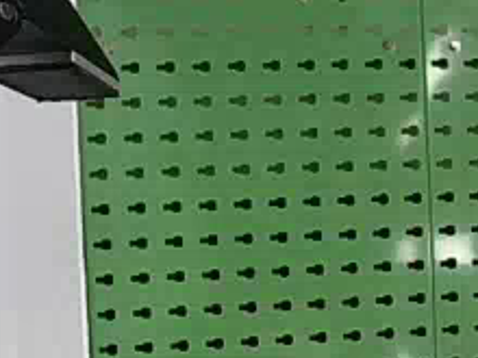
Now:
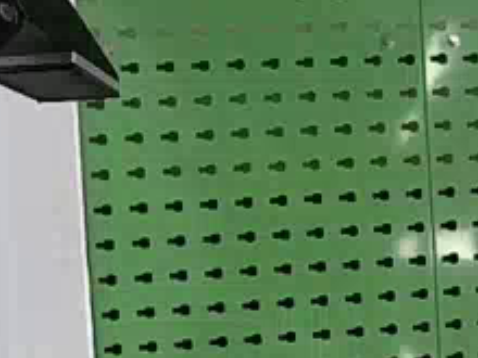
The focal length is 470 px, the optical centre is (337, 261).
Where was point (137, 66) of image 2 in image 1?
[138, 66]
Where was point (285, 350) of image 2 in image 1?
[281, 353]
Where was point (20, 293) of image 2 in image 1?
[16, 292]
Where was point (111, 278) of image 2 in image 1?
[108, 278]
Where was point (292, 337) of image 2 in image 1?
[289, 340]
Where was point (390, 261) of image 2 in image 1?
[387, 265]
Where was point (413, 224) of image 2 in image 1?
[412, 228]
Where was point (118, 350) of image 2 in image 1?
[113, 350]
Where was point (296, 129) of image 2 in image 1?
[296, 131]
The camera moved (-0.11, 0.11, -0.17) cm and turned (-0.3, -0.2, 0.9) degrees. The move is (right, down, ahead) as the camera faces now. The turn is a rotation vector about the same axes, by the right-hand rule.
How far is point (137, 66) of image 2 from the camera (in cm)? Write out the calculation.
Match in image 1: (138, 66)
Lens distortion: small
Without the rotation = (138, 66) rotated by (0.3, 0.2, -0.9) degrees = (136, 67)
Parallax in x = 136 − 137 = -1 px, too small to triangulate
Estimated depth ≈ 62.2 cm
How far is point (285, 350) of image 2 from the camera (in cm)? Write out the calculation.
Match in image 1: (281, 353)
Lens distortion: small
Without the rotation = (281, 353) rotated by (0.3, 0.2, -0.9) degrees = (284, 351)
Parallax in x = 284 − 285 = -1 px, too small to triangulate
Estimated depth ≈ 62.4 cm
